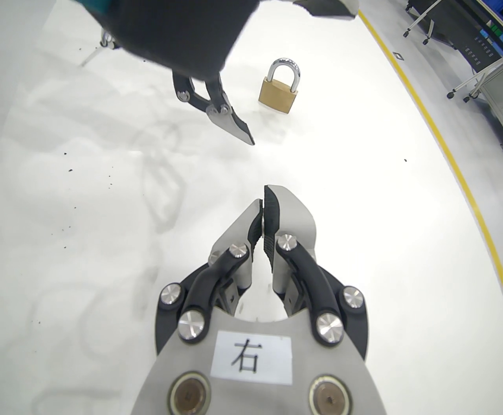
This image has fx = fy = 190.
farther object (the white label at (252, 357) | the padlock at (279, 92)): The padlock
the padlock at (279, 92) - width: 4 cm
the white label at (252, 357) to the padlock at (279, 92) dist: 25 cm
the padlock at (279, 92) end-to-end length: 6 cm
